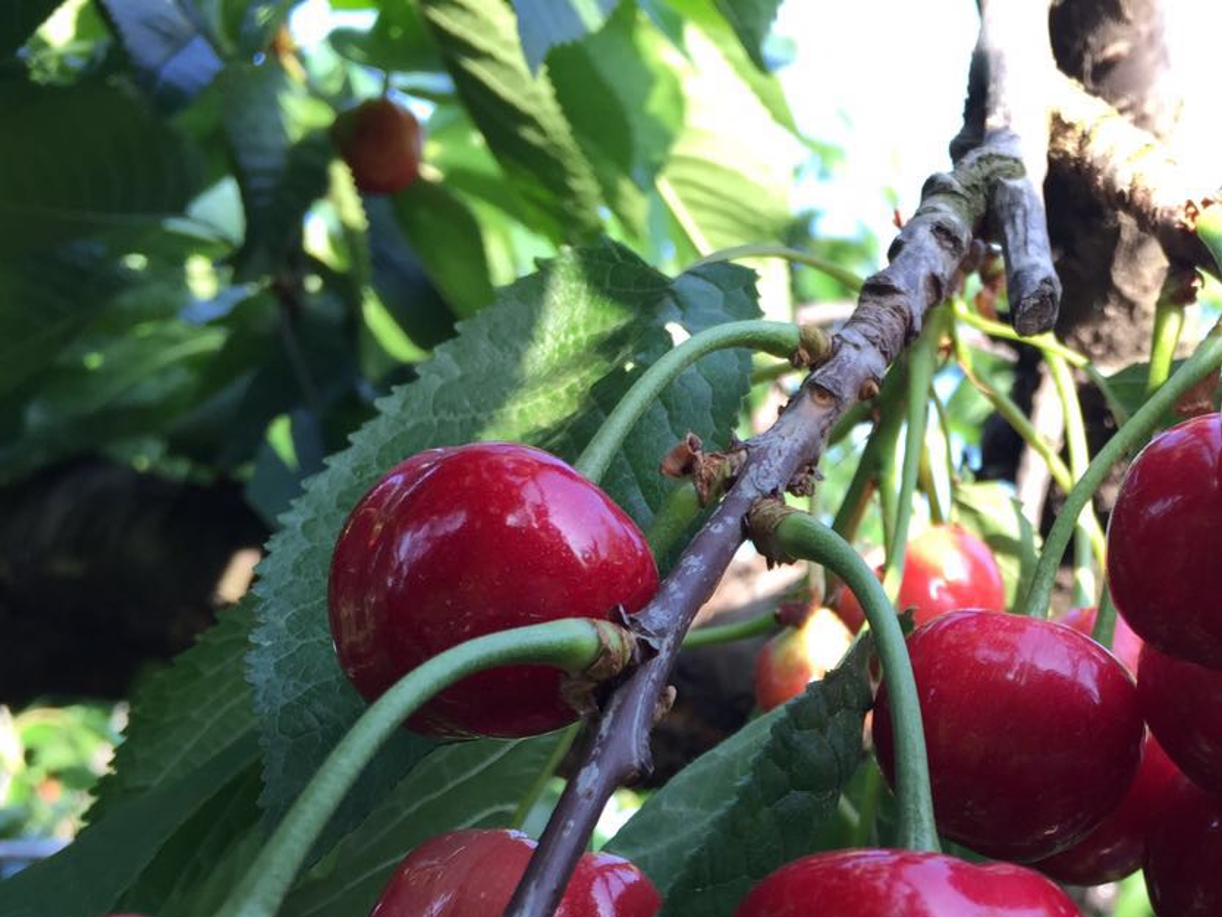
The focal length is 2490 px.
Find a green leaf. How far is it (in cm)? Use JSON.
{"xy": [467, 399], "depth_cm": 21.6}
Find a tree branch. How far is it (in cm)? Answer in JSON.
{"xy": [687, 594], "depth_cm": 16.1}
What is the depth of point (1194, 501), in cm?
18.0
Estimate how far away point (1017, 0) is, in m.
0.27
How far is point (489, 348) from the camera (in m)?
0.22
